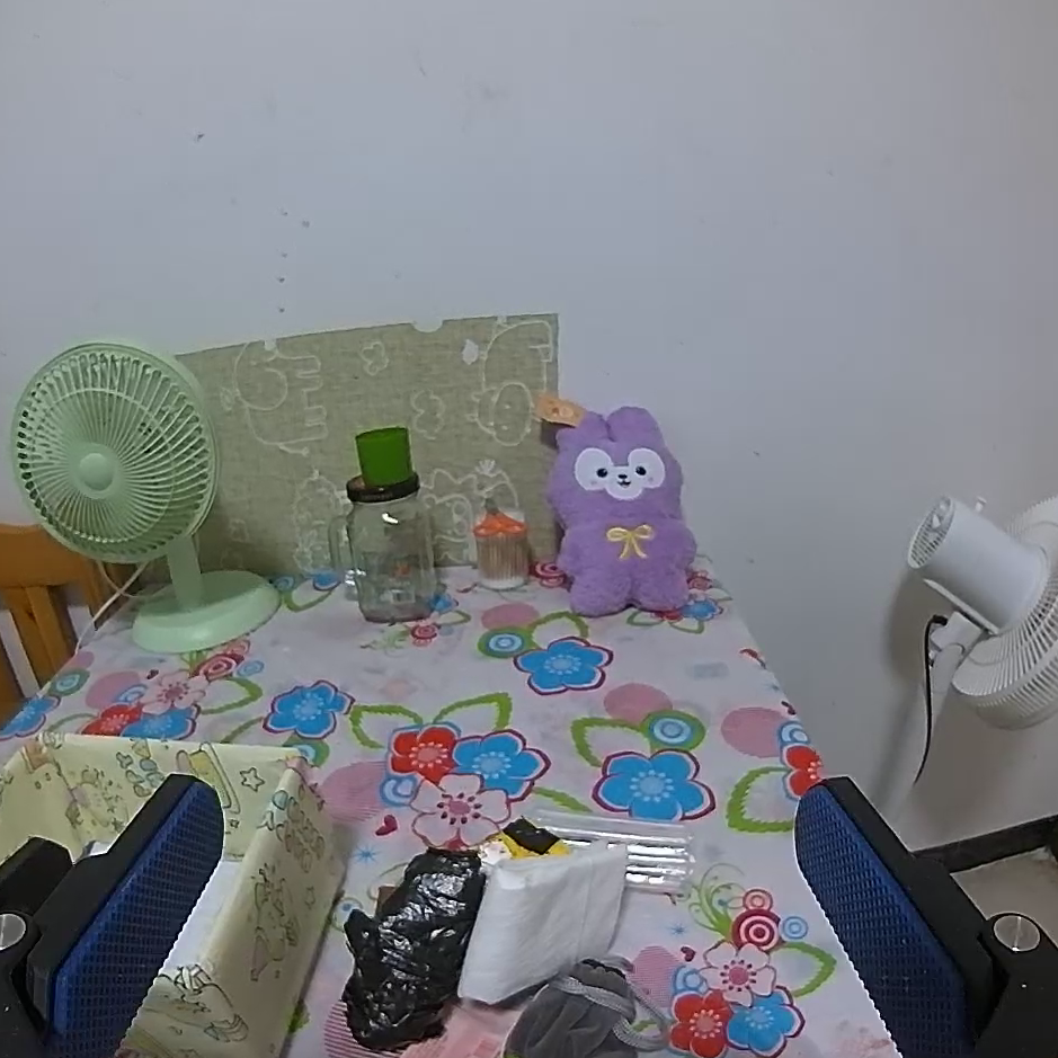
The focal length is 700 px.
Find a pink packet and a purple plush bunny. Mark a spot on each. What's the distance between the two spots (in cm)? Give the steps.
Pink packet: pixel (452, 1048), depth ≈ 27.2 cm
Purple plush bunny: pixel (627, 518), depth ≈ 66.7 cm
Offset across the image ≈ 31.4 cm
Depth offset = 66.7 − 27.2 = 39.5 cm
Distance = √(offset across the image² + depth offset²) = √(31.4² + 39.5²) = 50.5 cm
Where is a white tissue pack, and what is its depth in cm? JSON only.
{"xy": [542, 913], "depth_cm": 27.6}
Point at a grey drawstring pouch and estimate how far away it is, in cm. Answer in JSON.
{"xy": [581, 1020], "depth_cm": 26.4}
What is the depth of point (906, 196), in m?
0.625
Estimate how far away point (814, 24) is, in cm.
54.1
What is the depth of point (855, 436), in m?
0.751
